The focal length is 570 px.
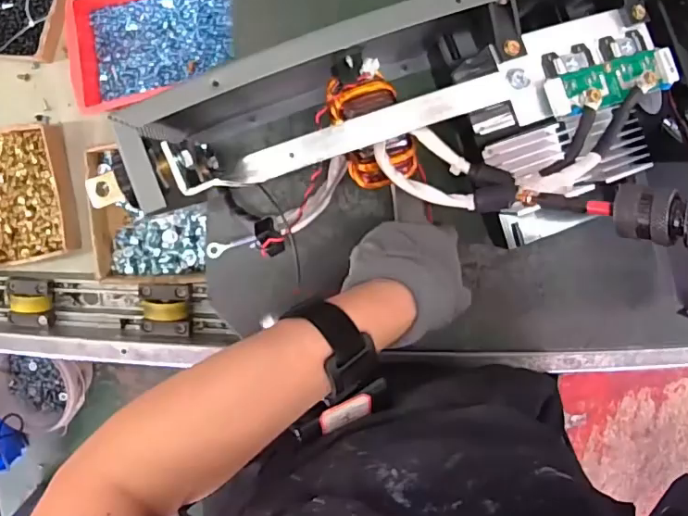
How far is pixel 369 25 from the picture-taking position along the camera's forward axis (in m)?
0.297

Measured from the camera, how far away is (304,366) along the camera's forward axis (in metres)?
0.322

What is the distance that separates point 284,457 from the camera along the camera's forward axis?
1.208ft

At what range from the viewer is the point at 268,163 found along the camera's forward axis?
0.345 metres

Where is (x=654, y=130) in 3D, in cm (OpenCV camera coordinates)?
(27.1, -10.4, 42.5)

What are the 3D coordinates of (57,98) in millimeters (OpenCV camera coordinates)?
(-317, -186, 568)

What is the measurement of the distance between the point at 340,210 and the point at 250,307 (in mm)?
123

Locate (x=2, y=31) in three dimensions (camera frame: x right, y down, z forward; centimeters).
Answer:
(-38.0, -27.0, 53.3)

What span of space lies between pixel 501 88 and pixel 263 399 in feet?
0.789

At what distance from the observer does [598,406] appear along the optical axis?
1.943 feet

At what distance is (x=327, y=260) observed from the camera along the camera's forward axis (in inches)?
20.55

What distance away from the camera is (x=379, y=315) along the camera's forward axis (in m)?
0.351

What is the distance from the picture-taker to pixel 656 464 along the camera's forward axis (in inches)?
24.26

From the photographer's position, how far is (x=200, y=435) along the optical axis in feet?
0.914
